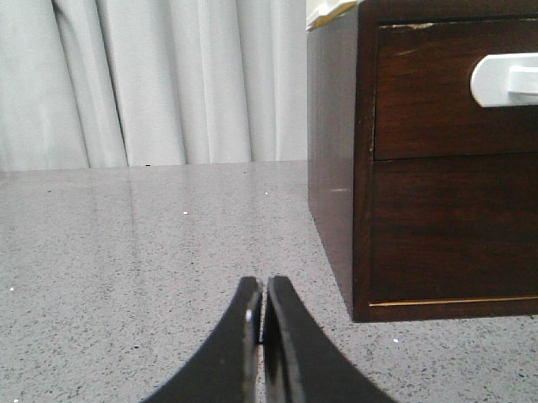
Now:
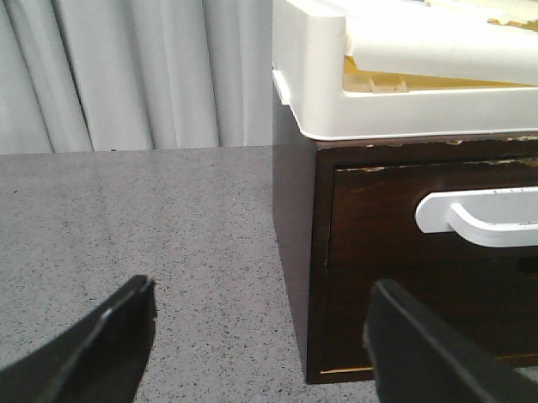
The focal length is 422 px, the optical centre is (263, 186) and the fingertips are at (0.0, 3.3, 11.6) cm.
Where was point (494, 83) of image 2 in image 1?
out of view
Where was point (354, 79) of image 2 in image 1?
out of view
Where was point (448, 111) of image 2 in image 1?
out of view
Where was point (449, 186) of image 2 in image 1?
[507, 48]
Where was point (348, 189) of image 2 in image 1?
[394, 51]
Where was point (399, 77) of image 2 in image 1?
out of view
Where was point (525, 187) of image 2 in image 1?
out of view
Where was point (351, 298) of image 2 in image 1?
[403, 199]
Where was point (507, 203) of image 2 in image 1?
out of view
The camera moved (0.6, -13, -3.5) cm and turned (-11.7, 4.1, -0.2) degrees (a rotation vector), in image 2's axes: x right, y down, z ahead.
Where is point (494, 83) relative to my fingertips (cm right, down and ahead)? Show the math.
Match in image 1: out of view, so can't triangulate
Estimated depth ≈ 25.8 cm
Right of the camera ≈ 13.9 cm
Down from the camera ≈ -6.2 cm
Offset = (right, down, depth) - fingertips = (13.9, -6.2, 25.8) - (0.0, 3.3, 11.6) = (13.9, -9.5, 14.2) cm
Would the fingertips close on that exact spot? no
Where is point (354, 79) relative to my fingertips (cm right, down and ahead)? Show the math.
Match in image 1: out of view, so can't triangulate
Estimated depth ≈ 25.6 cm
Right of the camera = (x - centre x) · depth / focal length = (354 - 263) · 25.6 / 422 = 5.5 cm
Down from the camera = (y - centre y) · depth / focal length = (79 - 186) · 25.6 / 422 = -6.5 cm
Offset = (right, down, depth) - fingertips = (5.5, -6.5, 25.6) - (0.0, 3.3, 11.6) = (5.5, -9.8, 14.0) cm
Would the fingertips close on that exact spot? no
